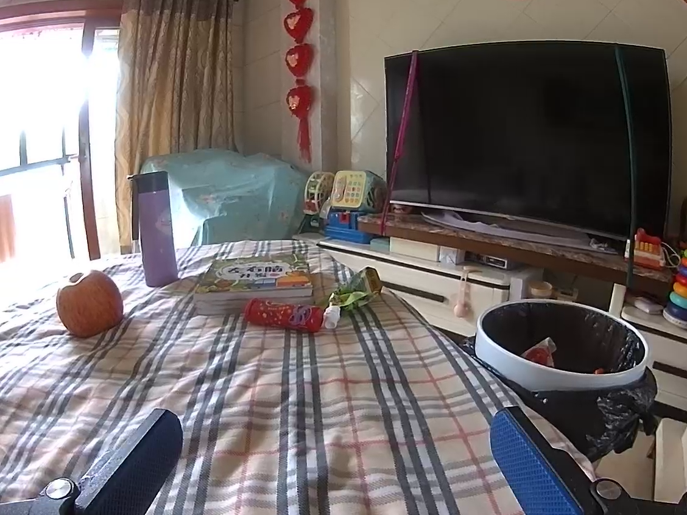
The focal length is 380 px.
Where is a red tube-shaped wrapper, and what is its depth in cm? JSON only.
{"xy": [284, 315], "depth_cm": 42.3}
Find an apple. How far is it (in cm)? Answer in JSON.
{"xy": [89, 303], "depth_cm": 39.9}
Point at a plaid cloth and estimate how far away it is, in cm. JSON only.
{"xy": [290, 420], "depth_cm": 27.1}
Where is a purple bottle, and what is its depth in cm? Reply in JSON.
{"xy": [158, 229], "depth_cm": 57.3}
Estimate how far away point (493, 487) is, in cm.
20.0
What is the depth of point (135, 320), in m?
0.444
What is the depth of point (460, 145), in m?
1.377
